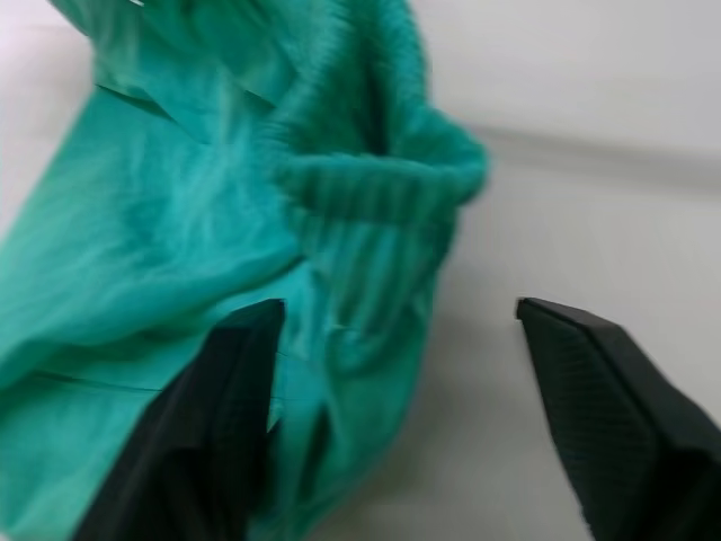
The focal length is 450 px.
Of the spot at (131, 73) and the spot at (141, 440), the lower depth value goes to the spot at (141, 440).
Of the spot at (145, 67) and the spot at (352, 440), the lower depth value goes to the spot at (352, 440).
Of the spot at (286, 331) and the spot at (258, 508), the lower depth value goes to the spot at (258, 508).
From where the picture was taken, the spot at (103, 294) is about 0.109m away.
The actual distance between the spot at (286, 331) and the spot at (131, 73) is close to 0.145m.
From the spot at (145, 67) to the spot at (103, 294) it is 0.112m.
